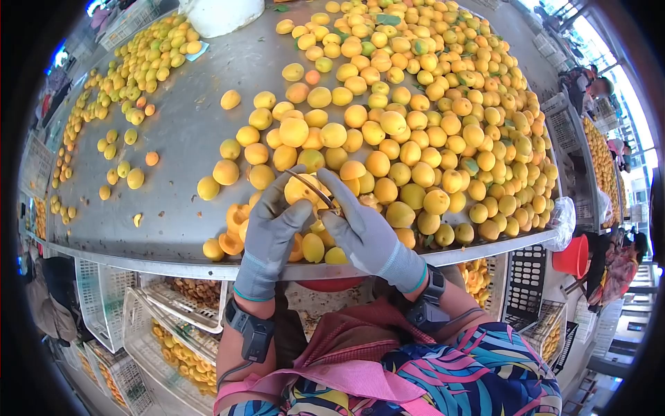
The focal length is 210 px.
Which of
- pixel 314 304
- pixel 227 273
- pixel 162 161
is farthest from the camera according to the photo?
pixel 314 304

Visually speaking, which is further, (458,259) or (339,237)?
(458,259)

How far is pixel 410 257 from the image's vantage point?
0.863 feet

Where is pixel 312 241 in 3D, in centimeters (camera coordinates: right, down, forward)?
(-4.5, 3.9, 32.2)

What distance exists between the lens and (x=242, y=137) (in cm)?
34.5

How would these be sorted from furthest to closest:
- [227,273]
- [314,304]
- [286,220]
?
1. [314,304]
2. [227,273]
3. [286,220]

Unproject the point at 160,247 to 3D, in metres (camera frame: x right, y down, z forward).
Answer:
(-0.397, 0.069, 0.338)

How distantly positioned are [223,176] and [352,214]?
0.817 feet

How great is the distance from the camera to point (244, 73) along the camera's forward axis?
0.391 meters

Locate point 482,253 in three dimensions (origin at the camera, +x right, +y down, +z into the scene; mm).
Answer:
(290, 78, 367)

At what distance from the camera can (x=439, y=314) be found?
0.237 meters

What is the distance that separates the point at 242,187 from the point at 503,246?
0.584 m

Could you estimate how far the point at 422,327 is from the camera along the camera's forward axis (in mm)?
232

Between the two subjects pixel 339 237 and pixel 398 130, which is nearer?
pixel 339 237

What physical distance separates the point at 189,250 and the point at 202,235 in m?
0.048

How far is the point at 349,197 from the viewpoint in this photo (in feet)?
0.804

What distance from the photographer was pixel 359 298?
2.496 feet

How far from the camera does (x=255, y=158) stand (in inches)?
13.79

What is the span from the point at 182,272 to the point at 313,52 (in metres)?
0.539

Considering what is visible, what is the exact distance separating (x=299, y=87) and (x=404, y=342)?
530 millimetres

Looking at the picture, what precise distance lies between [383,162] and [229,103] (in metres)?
0.338

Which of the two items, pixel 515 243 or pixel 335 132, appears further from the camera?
pixel 515 243

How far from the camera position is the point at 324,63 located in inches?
15.28
